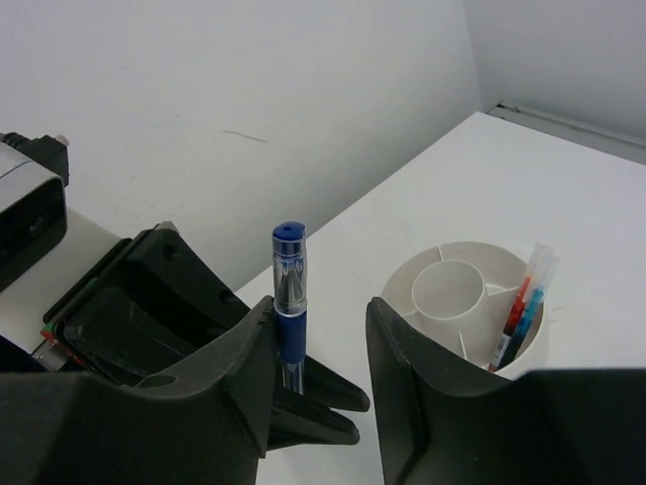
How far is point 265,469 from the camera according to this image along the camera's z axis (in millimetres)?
418

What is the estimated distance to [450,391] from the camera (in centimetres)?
6.1

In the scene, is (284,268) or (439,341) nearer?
(284,268)

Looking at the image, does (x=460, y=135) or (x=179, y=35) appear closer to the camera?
(x=179, y=35)

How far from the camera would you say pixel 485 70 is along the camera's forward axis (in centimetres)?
71.9

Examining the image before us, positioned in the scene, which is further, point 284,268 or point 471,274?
point 471,274

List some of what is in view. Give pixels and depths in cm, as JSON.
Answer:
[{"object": "white round tub", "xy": [474, 246], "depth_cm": 38.7}, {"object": "blue pen", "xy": [527, 318], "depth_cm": 32.3}]

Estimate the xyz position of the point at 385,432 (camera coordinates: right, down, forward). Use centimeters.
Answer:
(1.5, 5.0, 10.4)

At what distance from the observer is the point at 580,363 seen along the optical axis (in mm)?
362

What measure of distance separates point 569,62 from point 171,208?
2.067 feet

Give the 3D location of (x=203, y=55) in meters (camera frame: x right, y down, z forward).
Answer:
(-0.170, -0.260, 0.538)

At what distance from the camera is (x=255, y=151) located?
2.087 feet

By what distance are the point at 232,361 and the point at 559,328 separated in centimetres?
39.8

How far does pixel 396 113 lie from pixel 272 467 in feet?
1.917

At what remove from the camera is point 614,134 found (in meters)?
0.553

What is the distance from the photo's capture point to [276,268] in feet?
0.369

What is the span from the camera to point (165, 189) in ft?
1.979

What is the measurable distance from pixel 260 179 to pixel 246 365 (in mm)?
599
